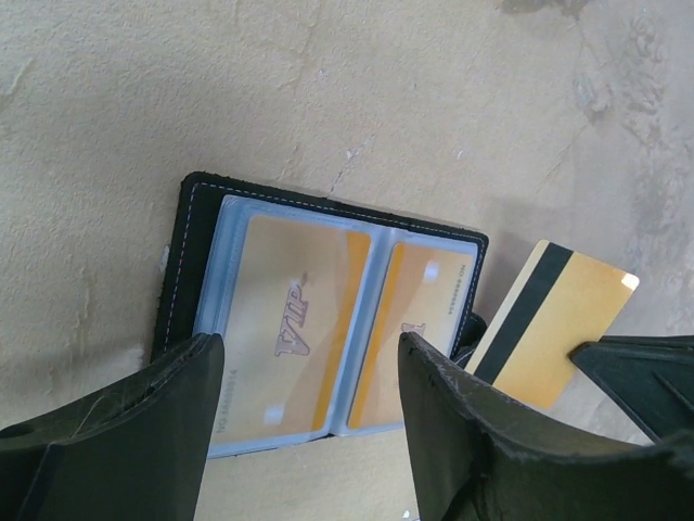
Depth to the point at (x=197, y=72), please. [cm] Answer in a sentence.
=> The z-distance from the camera to the point at (x=197, y=72) is 14.1 cm.
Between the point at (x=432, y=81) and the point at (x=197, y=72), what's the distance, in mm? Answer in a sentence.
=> The 3D distance between the point at (x=432, y=81) and the point at (x=197, y=72) comes to 100 mm.
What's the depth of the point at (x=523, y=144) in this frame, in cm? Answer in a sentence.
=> Along the camera's viewing axis, the point at (x=523, y=144) is 24.5 cm out.
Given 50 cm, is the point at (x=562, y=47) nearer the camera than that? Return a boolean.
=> True
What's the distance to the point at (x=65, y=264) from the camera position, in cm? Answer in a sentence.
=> The point at (x=65, y=264) has a depth from the camera of 13.2 cm.
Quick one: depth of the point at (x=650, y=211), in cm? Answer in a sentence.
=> The estimated depth of the point at (x=650, y=211) from the camera is 35.8 cm.
